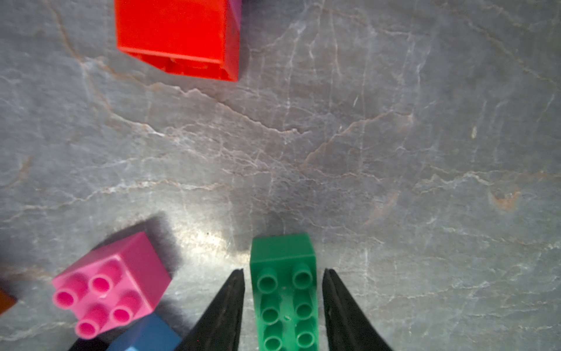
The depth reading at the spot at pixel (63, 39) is 8 centimetres.
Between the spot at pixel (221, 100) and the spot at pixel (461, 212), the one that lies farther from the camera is the spot at pixel (461, 212).
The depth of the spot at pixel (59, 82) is 8 centimetres.
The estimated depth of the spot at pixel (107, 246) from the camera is 10 centimetres.
